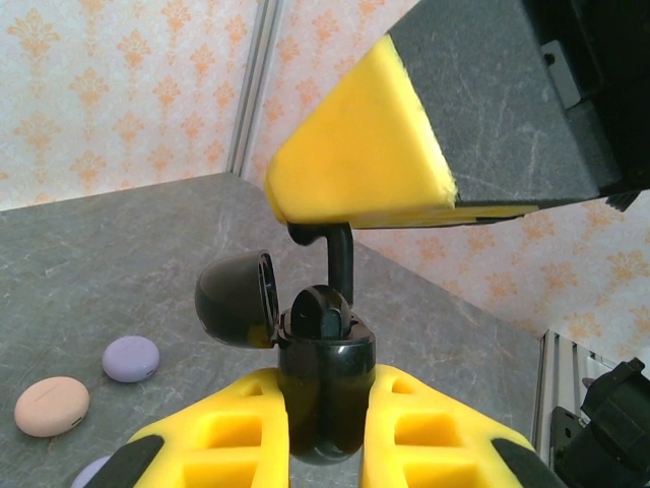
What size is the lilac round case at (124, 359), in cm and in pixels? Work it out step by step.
Physical span: about 5.0 cm
Edge pixels: (102, 359), (159, 359)
Span in pixels = 159 - 102 = 57 px
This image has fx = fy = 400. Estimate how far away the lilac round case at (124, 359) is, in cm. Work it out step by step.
Distance from the camera = focal length * physical span / span in pixels = 400 * 5.0 / 57 = 35.1 cm
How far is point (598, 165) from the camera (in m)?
0.092
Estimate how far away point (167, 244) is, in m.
0.582
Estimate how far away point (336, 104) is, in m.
0.080
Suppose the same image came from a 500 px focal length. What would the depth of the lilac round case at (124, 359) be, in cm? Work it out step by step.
Distance from the camera = focal length * physical span / span in pixels = 500 * 5.0 / 57 = 43.9 cm
